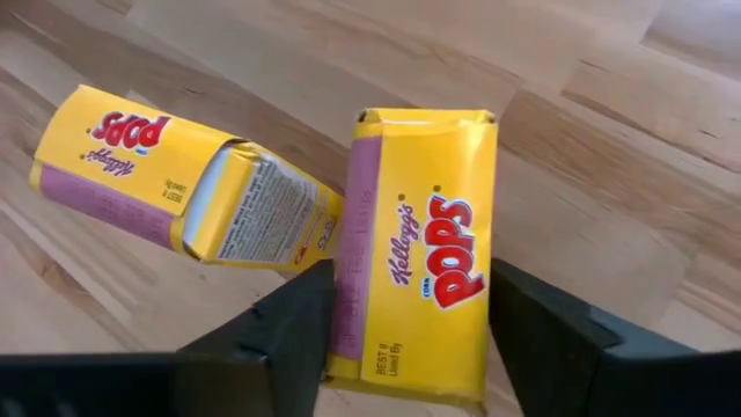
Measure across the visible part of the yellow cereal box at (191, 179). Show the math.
True span ≈ 3.6 cm
Edges: (166, 247), (211, 129)
Span in the image = √((211 − 166)² + (247 − 129)²) = 126 px
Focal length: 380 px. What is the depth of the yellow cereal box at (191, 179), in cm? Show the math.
Distance from the camera = focal length × true span ÷ span in the image = 380 × 3.6 ÷ 126 = 10.9 cm
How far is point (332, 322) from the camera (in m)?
0.09
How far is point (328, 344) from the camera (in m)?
0.09
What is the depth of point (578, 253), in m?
0.20
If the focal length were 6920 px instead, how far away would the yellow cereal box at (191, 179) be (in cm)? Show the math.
Distance from the camera = focal length × true span ÷ span in the image = 6920 × 3.6 ÷ 126 = 197.7 cm
